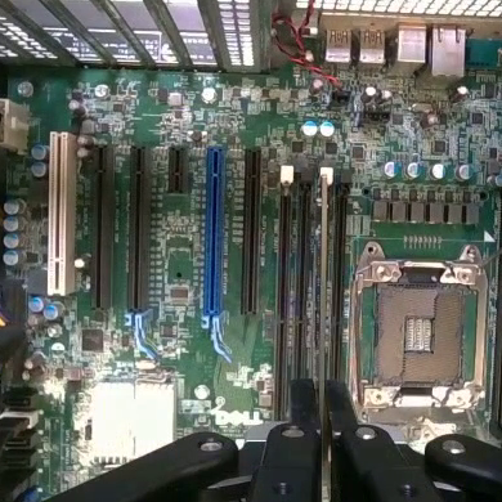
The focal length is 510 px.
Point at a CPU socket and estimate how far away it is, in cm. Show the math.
Location: (416, 323)
Edges: (414, 404), (420, 260)
Size in the image = sqrt((420 - 414)^2 + (404 - 260)^2) = 144 px
Real size ≈ 8.1 cm
Depth = focal length * real size / size in the image = 510 * 8.1 / 144 = 28.7 cm
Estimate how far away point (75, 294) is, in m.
0.281
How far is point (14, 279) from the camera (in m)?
0.278
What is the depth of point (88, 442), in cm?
28.2
